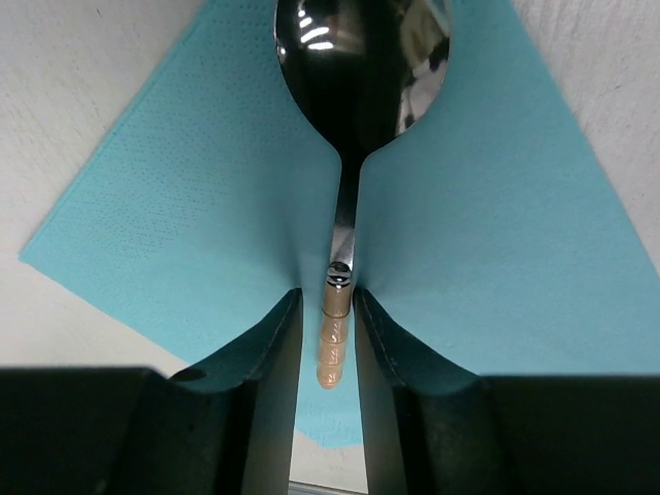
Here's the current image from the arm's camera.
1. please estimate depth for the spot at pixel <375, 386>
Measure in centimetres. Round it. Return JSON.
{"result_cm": 8}
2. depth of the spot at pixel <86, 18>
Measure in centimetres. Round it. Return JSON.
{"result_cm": 10}
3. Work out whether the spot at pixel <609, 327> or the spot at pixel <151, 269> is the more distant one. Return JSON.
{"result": "spot at pixel <151, 269>"}
